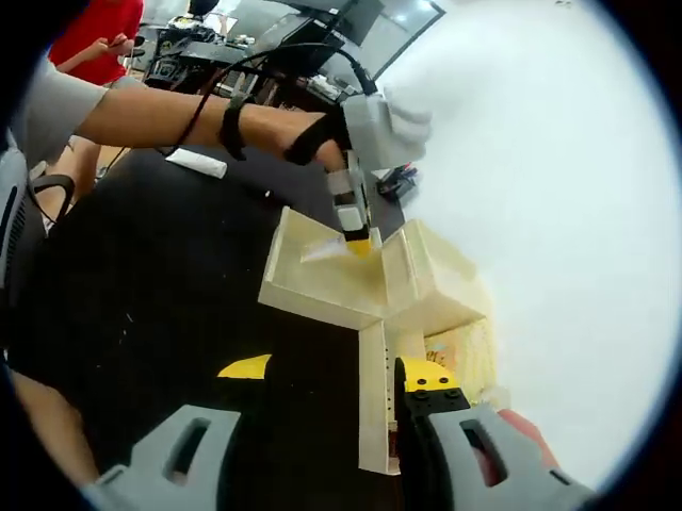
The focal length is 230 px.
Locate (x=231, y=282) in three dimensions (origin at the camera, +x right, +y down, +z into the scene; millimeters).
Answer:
(-131, 34, 256)

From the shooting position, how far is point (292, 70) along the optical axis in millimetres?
813

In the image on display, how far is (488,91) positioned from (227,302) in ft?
3.084

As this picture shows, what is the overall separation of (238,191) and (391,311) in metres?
0.307

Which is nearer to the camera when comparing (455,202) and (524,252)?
(524,252)

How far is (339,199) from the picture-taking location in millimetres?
201

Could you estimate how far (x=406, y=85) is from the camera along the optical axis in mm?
1120

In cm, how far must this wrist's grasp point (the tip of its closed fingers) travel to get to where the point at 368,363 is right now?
18.7

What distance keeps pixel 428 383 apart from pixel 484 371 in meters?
0.259

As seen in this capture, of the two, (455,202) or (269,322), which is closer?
(269,322)

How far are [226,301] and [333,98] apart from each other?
137.3 cm

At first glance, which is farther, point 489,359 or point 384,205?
point 384,205

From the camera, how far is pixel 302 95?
1.037m

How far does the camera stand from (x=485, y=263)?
39.4 cm

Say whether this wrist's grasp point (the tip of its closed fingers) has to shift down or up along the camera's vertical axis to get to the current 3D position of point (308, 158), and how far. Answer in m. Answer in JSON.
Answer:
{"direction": "up", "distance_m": 0.140}

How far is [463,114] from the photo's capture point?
59.1 centimetres

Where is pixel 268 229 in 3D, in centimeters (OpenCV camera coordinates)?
(-10.9, -4.0, 33.9)

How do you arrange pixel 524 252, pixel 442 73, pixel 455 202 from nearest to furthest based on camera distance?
pixel 524 252 → pixel 455 202 → pixel 442 73

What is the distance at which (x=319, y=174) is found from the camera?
0.531 meters

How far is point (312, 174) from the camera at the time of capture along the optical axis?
513 millimetres

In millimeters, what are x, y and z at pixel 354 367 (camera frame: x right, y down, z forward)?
(23, 160, 292)

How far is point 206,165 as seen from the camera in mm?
303

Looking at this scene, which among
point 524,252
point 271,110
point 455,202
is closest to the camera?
point 271,110

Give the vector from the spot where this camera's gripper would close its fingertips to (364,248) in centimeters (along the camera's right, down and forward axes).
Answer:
(1.9, -6.3, 12.4)

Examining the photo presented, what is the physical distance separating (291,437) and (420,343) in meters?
0.221

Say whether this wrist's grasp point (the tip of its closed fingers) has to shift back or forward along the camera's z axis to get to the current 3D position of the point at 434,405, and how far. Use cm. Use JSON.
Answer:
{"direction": "back", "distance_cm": 6.7}

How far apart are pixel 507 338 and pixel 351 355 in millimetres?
277
